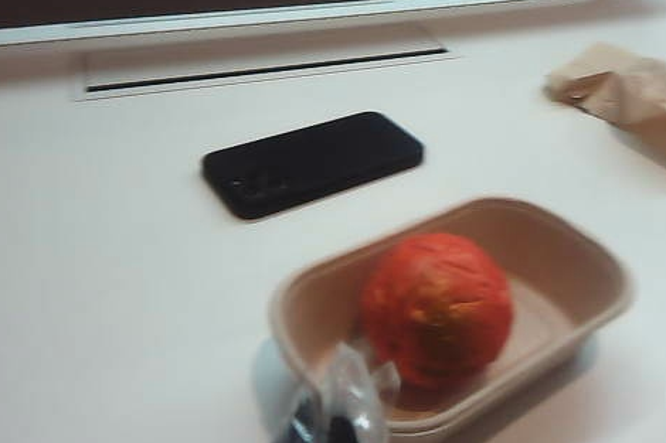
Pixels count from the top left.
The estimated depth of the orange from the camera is 29.3 cm.
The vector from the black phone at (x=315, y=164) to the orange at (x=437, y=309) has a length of 21.9 cm.
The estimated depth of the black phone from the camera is 48.6 cm.
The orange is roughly 7.4 cm across.
